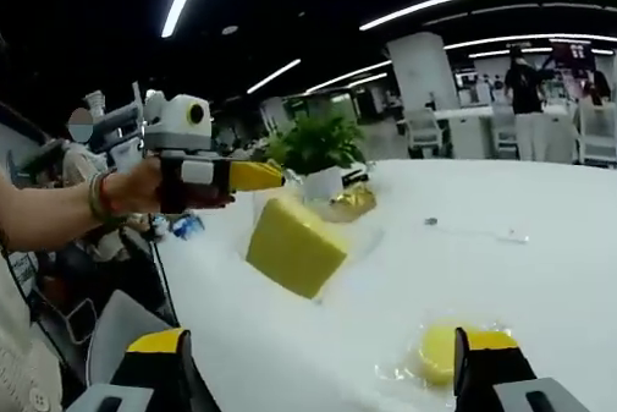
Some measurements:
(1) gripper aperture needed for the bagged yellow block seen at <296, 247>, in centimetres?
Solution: 8.6cm or so.
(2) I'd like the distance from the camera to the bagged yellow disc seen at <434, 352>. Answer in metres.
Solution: Maybe 0.258m.
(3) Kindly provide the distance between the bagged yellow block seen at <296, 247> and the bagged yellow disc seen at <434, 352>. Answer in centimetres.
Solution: Roughly 20.8cm in a straight line.
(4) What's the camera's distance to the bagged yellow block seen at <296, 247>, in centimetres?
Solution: Approximately 23.7cm.
